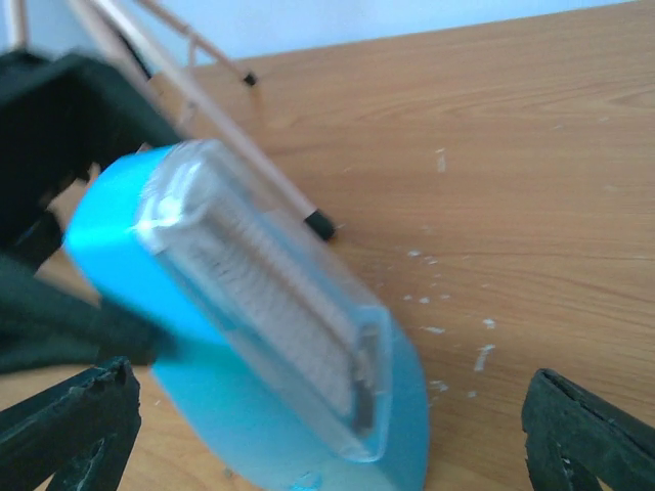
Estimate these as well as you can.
Comparing how far point (x=463, y=305) and point (x=582, y=425) are from the camera, the farther is point (x=463, y=305).
In this image, the depth of point (x=27, y=157) is roughly 14.4 cm.
Of point (x=324, y=149) and point (x=390, y=174), the shallower in depth is point (x=390, y=174).
